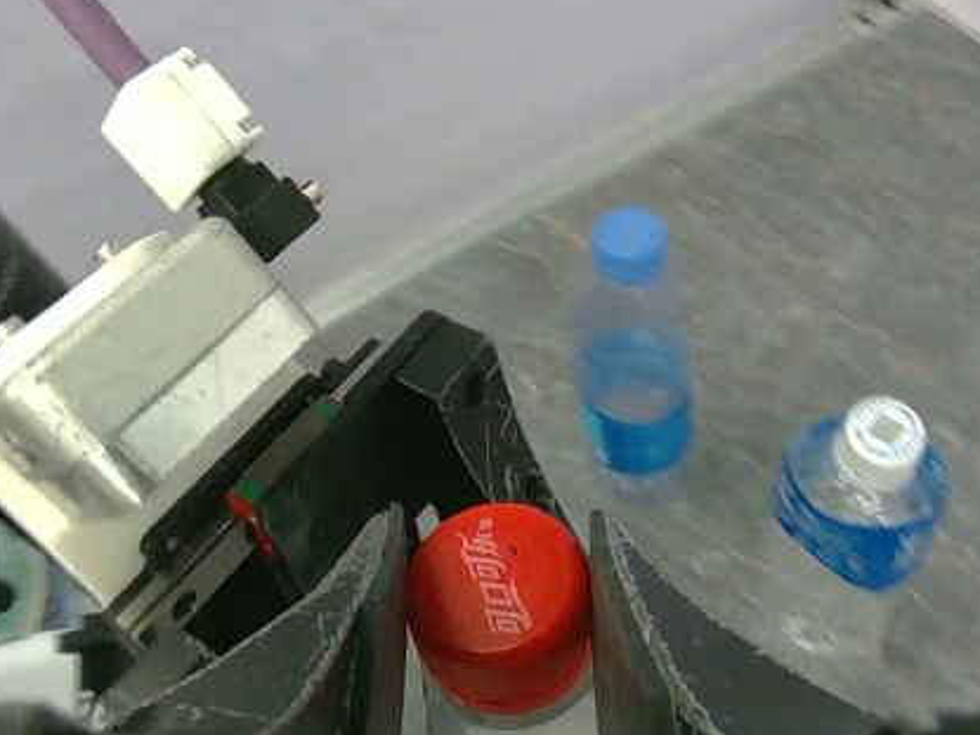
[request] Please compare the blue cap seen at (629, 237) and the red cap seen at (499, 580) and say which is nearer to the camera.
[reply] red cap
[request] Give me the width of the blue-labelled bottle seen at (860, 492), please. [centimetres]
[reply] 7.1
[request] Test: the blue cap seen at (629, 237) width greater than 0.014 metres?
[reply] yes
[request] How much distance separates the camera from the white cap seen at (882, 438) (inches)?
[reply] 14.0
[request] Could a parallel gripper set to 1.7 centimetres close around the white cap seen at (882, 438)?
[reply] no
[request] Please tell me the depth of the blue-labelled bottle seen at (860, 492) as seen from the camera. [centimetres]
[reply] 37.4
